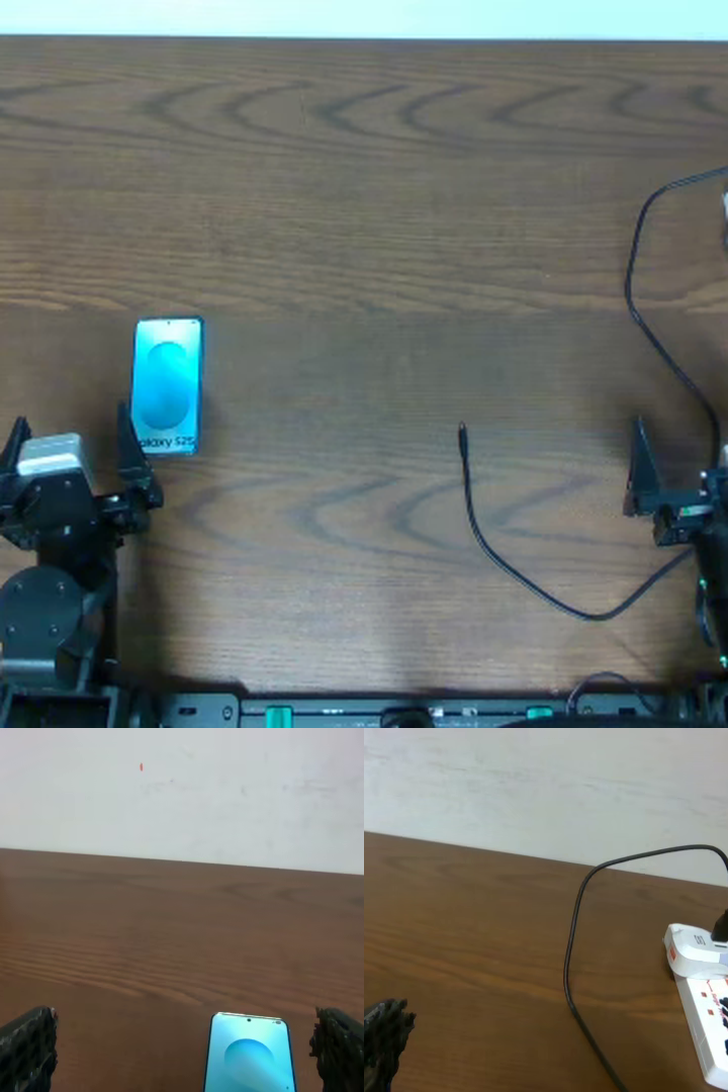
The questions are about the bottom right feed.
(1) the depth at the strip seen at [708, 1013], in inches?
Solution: 11.4in.
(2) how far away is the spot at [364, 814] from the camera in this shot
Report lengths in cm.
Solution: 63.1cm.
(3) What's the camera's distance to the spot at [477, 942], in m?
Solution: 0.384m.
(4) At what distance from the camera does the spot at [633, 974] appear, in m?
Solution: 0.355m.
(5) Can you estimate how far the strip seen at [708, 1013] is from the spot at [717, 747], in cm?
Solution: 41.6cm.
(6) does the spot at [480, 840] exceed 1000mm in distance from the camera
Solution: No.
